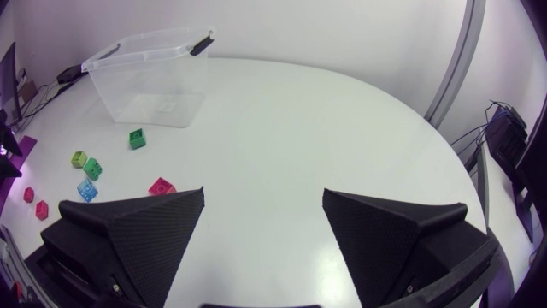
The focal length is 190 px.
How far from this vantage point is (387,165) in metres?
0.346

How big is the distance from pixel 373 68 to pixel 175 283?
2.808 feet

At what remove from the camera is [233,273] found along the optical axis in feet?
0.663

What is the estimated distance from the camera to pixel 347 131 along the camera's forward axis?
413mm

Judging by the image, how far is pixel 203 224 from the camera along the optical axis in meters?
0.246

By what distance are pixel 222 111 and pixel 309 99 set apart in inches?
8.93

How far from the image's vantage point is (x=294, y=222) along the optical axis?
259 mm

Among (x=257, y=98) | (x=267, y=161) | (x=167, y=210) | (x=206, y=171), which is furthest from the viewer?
(x=257, y=98)

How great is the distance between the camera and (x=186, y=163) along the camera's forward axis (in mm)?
320

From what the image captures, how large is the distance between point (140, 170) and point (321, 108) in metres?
0.429

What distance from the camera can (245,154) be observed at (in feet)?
1.133

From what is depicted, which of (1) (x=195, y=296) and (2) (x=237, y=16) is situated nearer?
(1) (x=195, y=296)

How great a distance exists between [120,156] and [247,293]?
34.1 centimetres

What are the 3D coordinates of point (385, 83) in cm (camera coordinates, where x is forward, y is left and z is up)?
(67.6, -50.4, 25.5)

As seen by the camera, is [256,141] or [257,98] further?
[257,98]

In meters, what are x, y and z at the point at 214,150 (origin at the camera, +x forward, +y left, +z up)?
(0.347, 0.093, -0.011)

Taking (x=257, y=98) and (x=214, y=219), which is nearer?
(x=214, y=219)

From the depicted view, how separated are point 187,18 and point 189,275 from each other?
2.552 feet

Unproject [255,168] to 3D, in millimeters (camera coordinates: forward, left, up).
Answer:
(324, 16, -41)

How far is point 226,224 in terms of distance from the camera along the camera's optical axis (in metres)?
0.250

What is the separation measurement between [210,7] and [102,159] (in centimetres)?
59.9

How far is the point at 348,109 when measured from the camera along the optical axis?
0.480m

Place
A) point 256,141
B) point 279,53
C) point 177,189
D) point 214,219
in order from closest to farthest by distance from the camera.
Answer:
point 214,219
point 177,189
point 256,141
point 279,53
